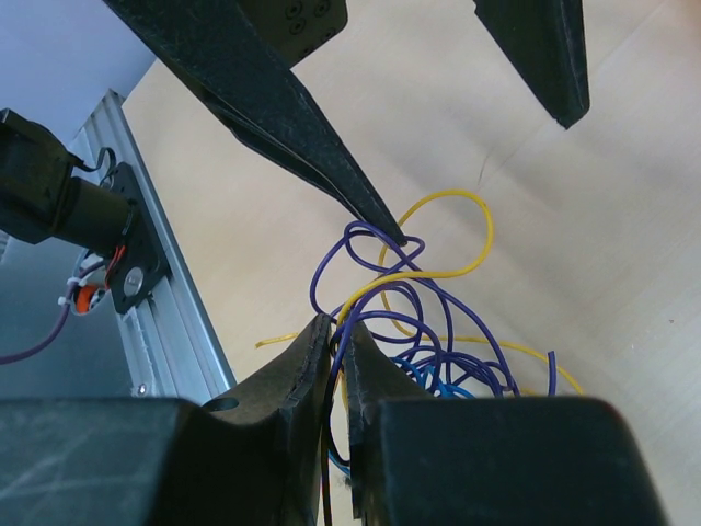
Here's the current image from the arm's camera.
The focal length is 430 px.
**Is the aluminium rail near column 164, row 307 farther from the camera than the spot at pixel column 356, row 392, or is it the other way around?**
The aluminium rail near column 164, row 307.

**How far does the spot at pixel column 209, row 273 lie from the point of view of this shot in centimetres?**
Approximately 35.3 cm.

**From the camera's viewpoint, is the spot at pixel column 61, row 275 closer in than the spot at pixel column 188, row 393? Write 1 for yes and 0 for no.**
0

**Need the farther of the spot at pixel column 667, row 57 and the spot at pixel column 69, row 171 from the camera.**
The spot at pixel column 69, row 171.

**For this image, determine the depth of the spot at pixel column 389, row 105. Answer in centimetres.**
Approximately 30.0 cm.

**I want to know how far the spot at pixel column 356, row 392 is from the aluminium rail near column 164, row 307. Answer in centimetres.**
Approximately 32.7 cm.

